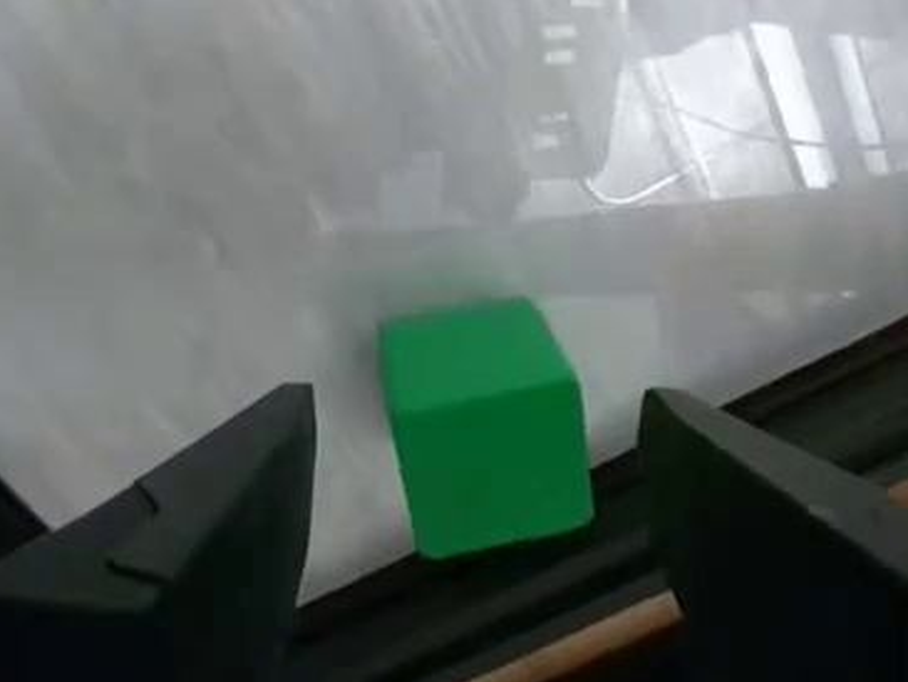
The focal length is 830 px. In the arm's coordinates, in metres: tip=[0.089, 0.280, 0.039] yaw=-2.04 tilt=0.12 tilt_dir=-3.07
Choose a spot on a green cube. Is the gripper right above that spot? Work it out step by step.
Green cube: pixel (482, 432)
Spot straight below the gripper: (451, 257)
Error right in the image ≈ 0.002 m
Error up in the image ≈ -0.013 m
Image right, in the arm's axes = (cos(yaw), sin(yaw)) = (cos(-2.04), sin(-2.04)) = (-0.452, -0.892)
Image up, in the arm's axes = (-sin(yaw), cos(yaw)) = (0.892, -0.452)
Move = error right · image right + error up · image up = 0.002 · (-0.452, -0.892) + (-0.013) · (0.892, -0.452) = (-0.013, 0.004) m
Target = tip + move = (0.089, 0.280) + (-0.013, 0.004) = (0.076, 0.284) m
Length of the move = √((-0.013)² + 0.004²) = 0.014 m
Lined up (within 0.02 m)? 0.014 < 0.02, so yes
